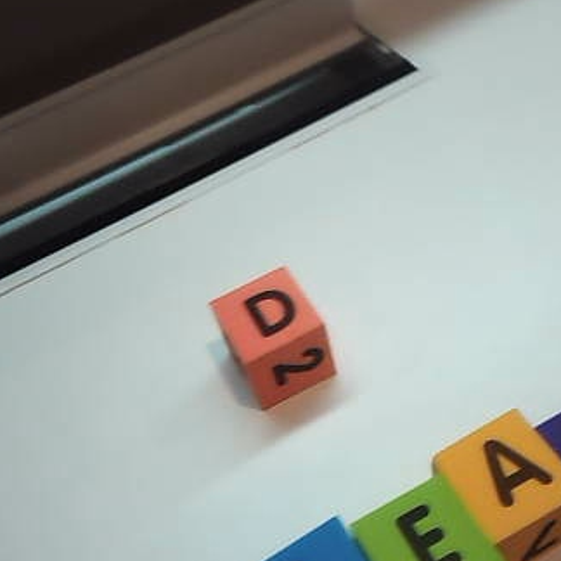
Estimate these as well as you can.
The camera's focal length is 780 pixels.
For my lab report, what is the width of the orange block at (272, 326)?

5.0 cm.

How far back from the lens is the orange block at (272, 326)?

43.3 cm.

